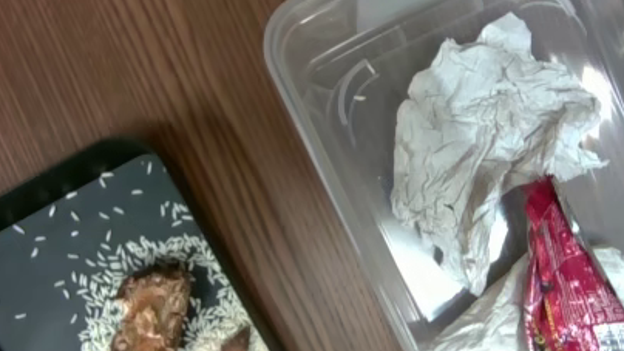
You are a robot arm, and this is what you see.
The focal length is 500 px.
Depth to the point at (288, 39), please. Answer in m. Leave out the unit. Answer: 0.203
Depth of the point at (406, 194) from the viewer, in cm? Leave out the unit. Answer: 28.3
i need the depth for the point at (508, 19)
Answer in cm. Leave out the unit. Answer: 27.3
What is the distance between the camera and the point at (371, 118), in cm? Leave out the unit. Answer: 29.4
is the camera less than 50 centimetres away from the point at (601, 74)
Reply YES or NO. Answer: YES
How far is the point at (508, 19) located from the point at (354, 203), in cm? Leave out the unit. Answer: 13.5
